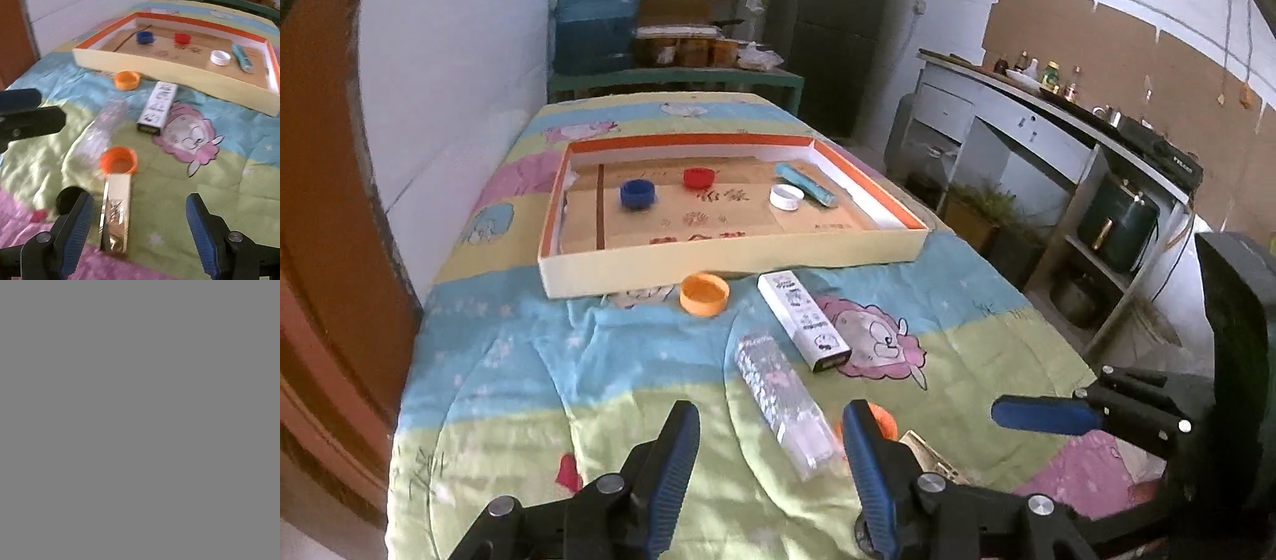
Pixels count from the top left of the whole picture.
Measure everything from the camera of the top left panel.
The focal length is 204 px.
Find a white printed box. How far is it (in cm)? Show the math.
Location: (158, 109)
Edge pixels: (146, 103), (169, 112)
Span in the image = √((169 − 146)² + (112 − 103)²) = 25 px
Real span ≈ 2.6 cm
Depth = focal length × real span ÷ span in the image = 204 × 2.6 ÷ 25 = 21.2 cm
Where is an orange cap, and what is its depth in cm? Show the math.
Location: (119, 161)
Edge pixels: (99, 162), (137, 159)
Span in the image = √((137 − 99)² + (162 − 159)²) = 38 px
Real span ≈ 3.3 cm
Depth = focal length × real span ÷ span in the image = 204 × 3.3 ÷ 38 = 17.7 cm
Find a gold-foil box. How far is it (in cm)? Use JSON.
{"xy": [116, 215], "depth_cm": 13.1}
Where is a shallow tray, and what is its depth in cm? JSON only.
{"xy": [177, 72], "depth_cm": 23.2}
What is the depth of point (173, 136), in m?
0.20
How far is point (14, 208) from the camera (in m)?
0.15
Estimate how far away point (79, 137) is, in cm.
20.1
